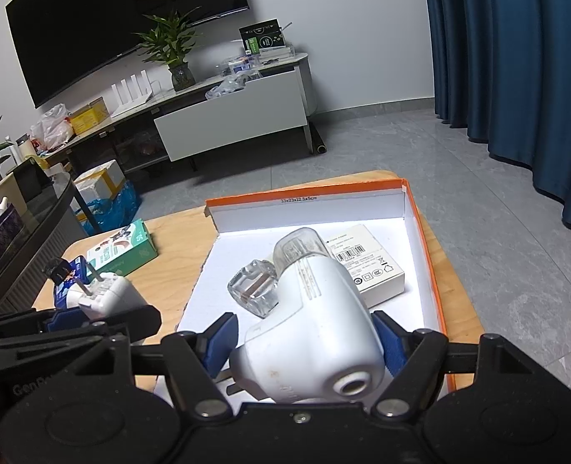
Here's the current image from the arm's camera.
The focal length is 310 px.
From the viewpoint of this photo, the point at (258, 92) is 1133 millimeters away.
The range from the camera to the point at (441, 239) is 821 millimeters.
The distance between the lens and the point at (522, 55) is 737 millimeters.
In the real scene, the point at (441, 239) and the point at (258, 92) are separated by 856 millimeters, point to point.
The distance between the lens and the point at (377, 301) is 247 millimeters.
